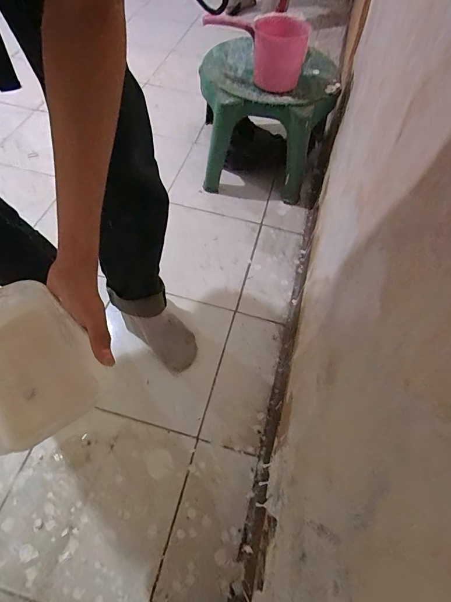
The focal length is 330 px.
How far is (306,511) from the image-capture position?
0.33m

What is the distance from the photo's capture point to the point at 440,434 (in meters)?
0.16

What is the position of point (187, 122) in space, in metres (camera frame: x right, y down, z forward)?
(-0.140, -0.652, 1.219)

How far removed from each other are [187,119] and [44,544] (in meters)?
1.27

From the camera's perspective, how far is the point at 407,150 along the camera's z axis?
0.993 ft

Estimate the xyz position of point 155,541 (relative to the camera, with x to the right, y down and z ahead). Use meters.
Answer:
(-0.122, 0.418, 0.580)

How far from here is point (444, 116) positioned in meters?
0.24

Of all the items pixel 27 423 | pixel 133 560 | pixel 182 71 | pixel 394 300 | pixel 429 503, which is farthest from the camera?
pixel 182 71

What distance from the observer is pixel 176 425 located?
26.89 inches

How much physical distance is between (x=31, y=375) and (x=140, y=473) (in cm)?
38.0

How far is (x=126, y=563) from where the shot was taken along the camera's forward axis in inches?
22.12

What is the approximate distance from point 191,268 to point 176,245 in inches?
3.11

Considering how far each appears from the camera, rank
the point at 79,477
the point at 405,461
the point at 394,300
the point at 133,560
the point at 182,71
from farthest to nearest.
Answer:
the point at 182,71
the point at 79,477
the point at 133,560
the point at 394,300
the point at 405,461

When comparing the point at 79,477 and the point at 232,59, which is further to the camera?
the point at 232,59

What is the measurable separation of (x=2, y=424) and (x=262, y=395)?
50.8 cm

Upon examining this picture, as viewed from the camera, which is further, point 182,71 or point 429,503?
point 182,71

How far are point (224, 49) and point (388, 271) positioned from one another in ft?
3.27

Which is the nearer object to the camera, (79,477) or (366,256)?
(366,256)

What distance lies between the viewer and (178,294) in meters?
0.83

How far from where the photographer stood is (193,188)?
1.22 meters

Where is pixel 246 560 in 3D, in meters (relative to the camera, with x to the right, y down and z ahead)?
(0.036, 0.442, 0.566)

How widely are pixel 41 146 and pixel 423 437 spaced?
52.67 inches

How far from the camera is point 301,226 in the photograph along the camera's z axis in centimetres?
99.6
